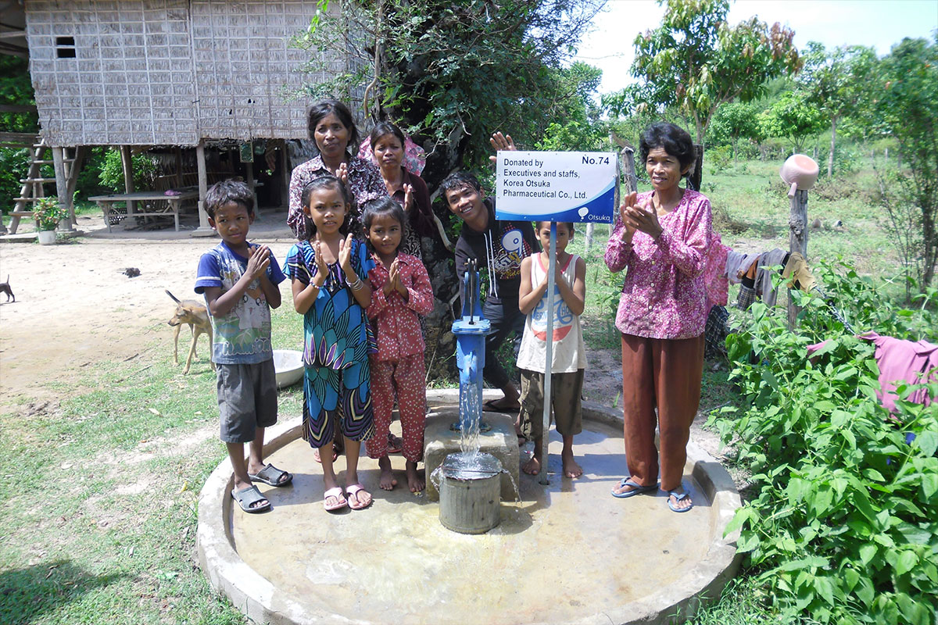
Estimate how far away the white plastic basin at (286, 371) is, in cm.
523.0
